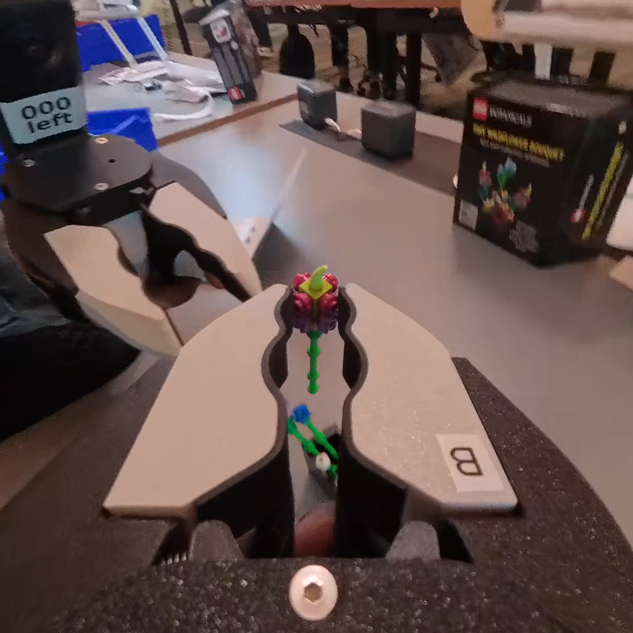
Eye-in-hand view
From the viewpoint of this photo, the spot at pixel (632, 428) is 24 centimetres away.
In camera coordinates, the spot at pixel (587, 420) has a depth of 25 centimetres.
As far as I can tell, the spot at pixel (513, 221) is 36 centimetres from the camera.
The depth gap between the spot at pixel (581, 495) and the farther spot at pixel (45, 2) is 10 centimetres.
